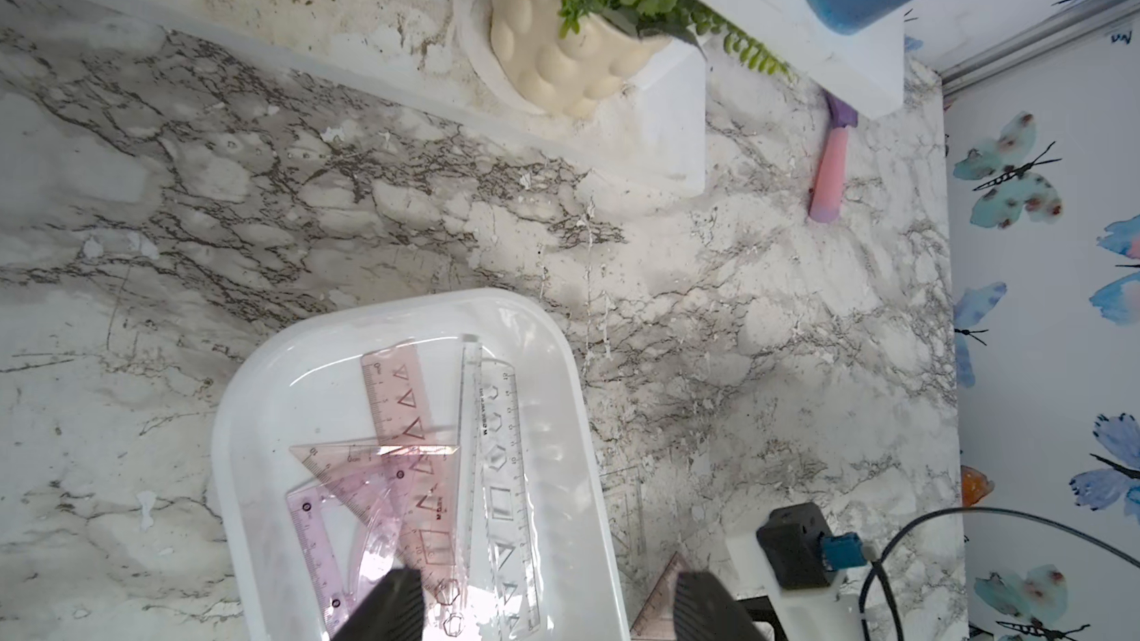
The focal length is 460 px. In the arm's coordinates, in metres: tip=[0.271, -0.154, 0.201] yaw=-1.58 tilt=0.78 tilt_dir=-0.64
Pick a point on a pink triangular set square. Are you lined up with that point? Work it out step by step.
Pink triangular set square: pixel (376, 475)
Where the gripper would land if it went straight down: (378, 470)
Gap right in the image ≈ -0.001 m
Gap up in the image ≈ -0.002 m
Image right, in the arm's axes = (cos(yaw), sin(yaw)) = (cos(-1.58), sin(-1.58)) = (-0.009, -1.000)
Image up, in the arm's axes = (-sin(yaw), cos(yaw)) = (1.000, -0.009)
Move = gap right · image right + gap up · image up = -0.001 · (-0.009, -1.000) + (-0.002) · (1.000, -0.009) = (-0.002, 0.001) m
New position = tip + move = (0.271, -0.154) + (-0.002, 0.001) = (0.269, -0.153) m
Length of the move = √((-0.002)² + 0.001²) = 0.002 m
Lined up (within 0.02 m)? 0.002 < 0.02, so yes
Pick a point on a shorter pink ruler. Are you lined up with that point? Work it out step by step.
Shorter pink ruler: pixel (311, 544)
Where the gripper would land if it went straight down: (378, 470)
Gap right in the image ≈ -0.031 m
Gap up in the image ≈ -0.032 m
Image right, in the arm's axes = (cos(yaw), sin(yaw)) = (cos(-1.58), sin(-1.58)) = (-0.009, -1.000)
Image up, in the arm's axes = (-sin(yaw), cos(yaw)) = (1.000, -0.009)
Move = gap right · image right + gap up · image up = -0.031 · (-0.009, -1.000) + (-0.032) · (1.000, -0.009) = (-0.032, 0.031) m
New position = tip + move = (0.271, -0.154) + (-0.032, 0.031) = (0.239, -0.123) m
Length of the move = √((-0.032)² + 0.031²) = 0.045 m
Lined up (within 0.02 m)? 0.045 ≥ 0.02, so no
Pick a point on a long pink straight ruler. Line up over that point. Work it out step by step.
Long pink straight ruler: pixel (390, 396)
Where the gripper would land if it went straight down: (378, 470)
Gap right in the image ≈ 0.005 m
Gap up in the image ≈ 0.038 m
Image right, in the arm's axes = (cos(yaw), sin(yaw)) = (cos(-1.58), sin(-1.58)) = (-0.009, -1.000)
Image up, in the arm's axes = (-sin(yaw), cos(yaw)) = (1.000, -0.009)
Move = gap right · image right + gap up · image up = 0.005 · (-0.009, -1.000) + 0.038 · (1.000, -0.009) = (0.038, -0.005) m
New position = tip + move = (0.271, -0.154) + (0.038, -0.005) = (0.309, -0.159) m
Length of the move = √(0.038² + (-0.005)²) = 0.038 m
Lined up already (within 0.02 m)? 0.038 ≥ 0.02, so no
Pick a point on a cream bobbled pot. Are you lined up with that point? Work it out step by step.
Cream bobbled pot: pixel (559, 68)
Where the gripper would land if it went straight down: (378, 470)
Gap right in the image ≈ 0.079 m
Gap up in the image ≈ 0.213 m
Image right, in the arm's axes = (cos(yaw), sin(yaw)) = (cos(-1.58), sin(-1.58)) = (-0.009, -1.000)
Image up, in the arm's axes = (-sin(yaw), cos(yaw)) = (1.000, -0.009)
Move = gap right · image right + gap up · image up = 0.079 · (-0.009, -1.000) + 0.213 · (1.000, -0.009) = (0.212, -0.081) m
New position = tip + move = (0.271, -0.154) + (0.212, -0.081) = (0.483, -0.235) m
Length of the move = √(0.212² + (-0.081)²) = 0.227 m
Lined up (within 0.02 m)? 0.227 ≥ 0.02, so no
